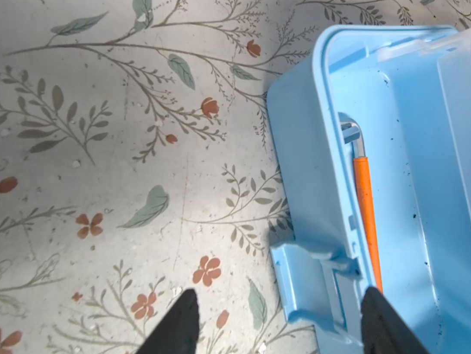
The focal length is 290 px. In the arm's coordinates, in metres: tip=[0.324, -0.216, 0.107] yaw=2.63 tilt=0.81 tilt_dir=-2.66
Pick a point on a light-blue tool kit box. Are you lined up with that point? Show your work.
Light-blue tool kit box: at (409, 81)
Spot straight below the gripper: (198, 257)
Error right in the image: about 0.177 m
Error up in the image: about 0.127 m
Image right, in the arm's axes = (cos(yaw), sin(yaw)) = (cos(2.63), sin(2.63)) = (-0.872, 0.490)
Image up, in the arm's axes = (-sin(yaw), cos(yaw)) = (-0.490, -0.872)
Move = error right * image right + error up * image up = 0.177 * (-0.872, 0.490) + 0.127 * (-0.490, -0.872) = (-0.217, -0.024) m
New position = tip + move = (0.324, -0.216) + (-0.217, -0.024) = (0.107, -0.240) m
Distance to move = sqrt((-0.217)^2 + (-0.024)^2) = 0.218 m
Lined up (within 0.02 m)? 0.218 >= 0.02, so no
